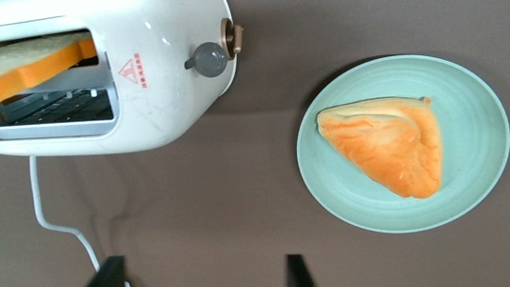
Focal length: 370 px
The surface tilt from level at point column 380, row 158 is 8 degrees.
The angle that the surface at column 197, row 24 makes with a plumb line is 1 degree.
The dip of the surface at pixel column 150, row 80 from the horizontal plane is 5 degrees.
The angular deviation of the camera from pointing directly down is 27 degrees.
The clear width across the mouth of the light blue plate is 8 in.
